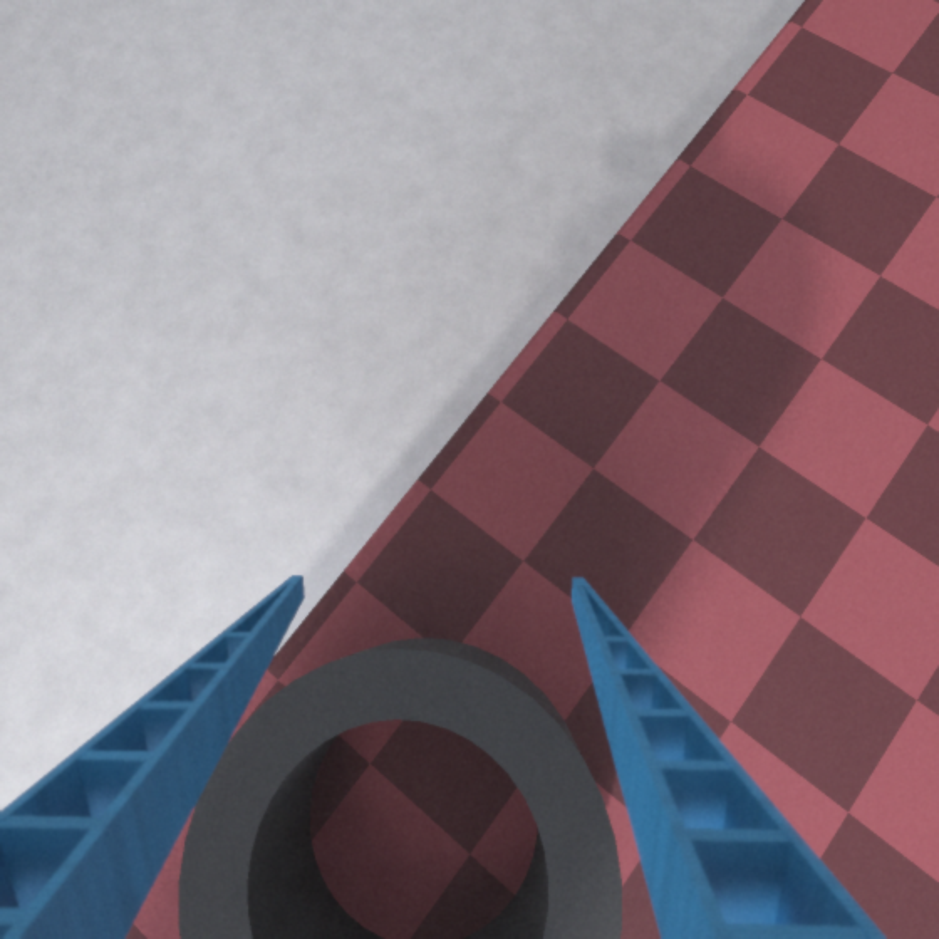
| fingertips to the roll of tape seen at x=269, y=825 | 86 mm |
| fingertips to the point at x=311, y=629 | 90 mm |
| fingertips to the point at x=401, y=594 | 74 mm |
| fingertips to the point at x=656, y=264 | 166 mm |
